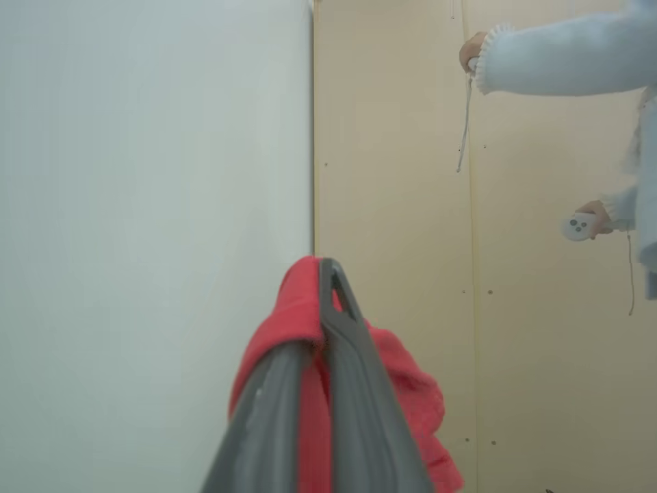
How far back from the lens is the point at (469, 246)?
about 88 centimeters
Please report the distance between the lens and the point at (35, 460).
about 43 centimeters
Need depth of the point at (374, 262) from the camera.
about 90 centimeters
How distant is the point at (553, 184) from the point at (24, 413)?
about 114 centimeters
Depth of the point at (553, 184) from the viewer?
about 84 centimeters
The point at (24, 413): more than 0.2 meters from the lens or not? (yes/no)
yes
